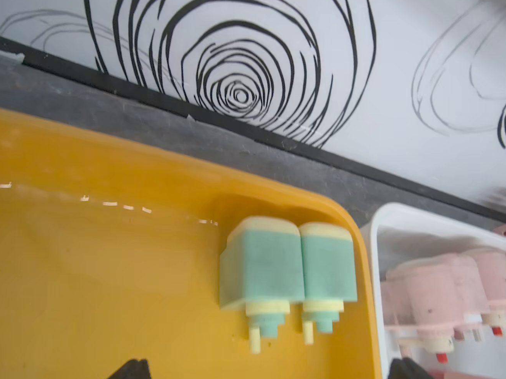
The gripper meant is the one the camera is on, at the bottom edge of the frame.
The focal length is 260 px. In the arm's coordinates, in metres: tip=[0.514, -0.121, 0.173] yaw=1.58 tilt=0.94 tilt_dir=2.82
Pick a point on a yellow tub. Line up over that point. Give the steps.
Yellow tub: pixel (65, 229)
Going straight down, the gripper lands at: (195, 352)
Error right in the picture ~ -0.115 m
Error up in the picture ~ 0.090 m
Picture right, in the arm's axes = (cos(yaw), sin(yaw)) = (cos(1.58), sin(1.58)) = (-0.009, 1.000)
Picture up, in the arm's axes = (-sin(yaw), cos(yaw)) = (-1.000, -0.009)
Move = error right * picture right + error up * picture up = -0.115 * (-0.009, 1.000) + 0.090 * (-1.000, -0.009) = (-0.089, -0.116) m
New position = tip + move = (0.514, -0.121) + (-0.089, -0.116) = (0.425, -0.237) m
Distance to move = sqrt((-0.089)**2 + (-0.116)**2) = 0.146 m
Lined up before moving (within 0.02 m)? 0.146 >= 0.02, so no
